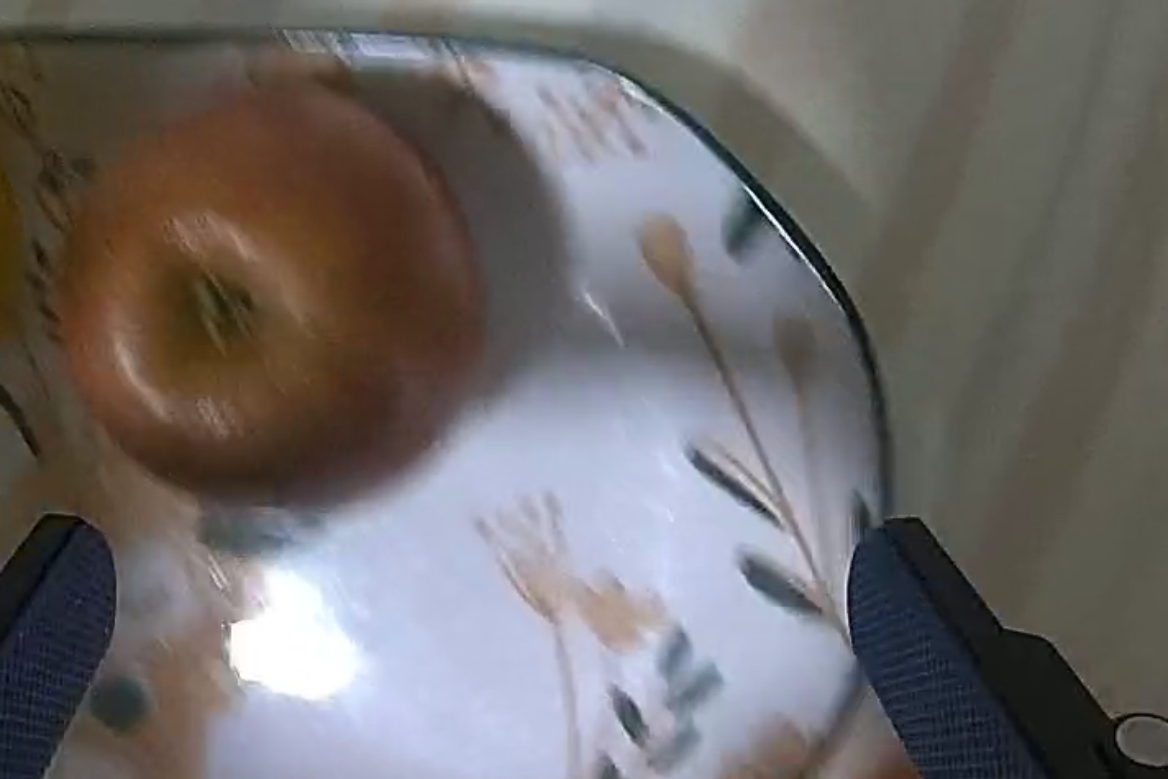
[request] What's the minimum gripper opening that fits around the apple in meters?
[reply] 0.057 metres.
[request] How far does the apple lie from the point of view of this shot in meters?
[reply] 0.122 metres.
